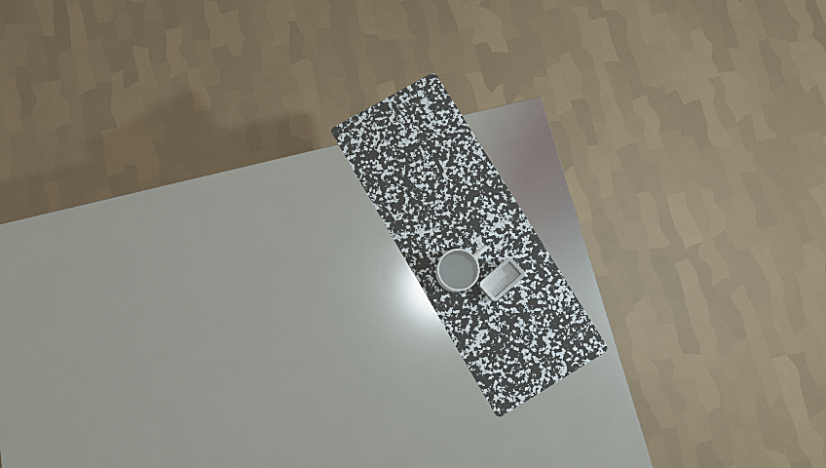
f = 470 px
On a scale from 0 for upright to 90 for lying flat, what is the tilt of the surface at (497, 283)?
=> 90°
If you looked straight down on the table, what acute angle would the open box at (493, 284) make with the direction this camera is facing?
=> 50°
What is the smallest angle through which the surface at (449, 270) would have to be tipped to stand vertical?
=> 90°
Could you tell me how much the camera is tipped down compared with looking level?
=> 81°
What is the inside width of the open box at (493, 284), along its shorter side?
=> 3 cm
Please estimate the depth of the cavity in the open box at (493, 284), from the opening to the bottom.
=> 2 cm
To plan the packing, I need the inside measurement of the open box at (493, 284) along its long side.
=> 7 cm
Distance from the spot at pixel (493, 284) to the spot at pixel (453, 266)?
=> 9 cm
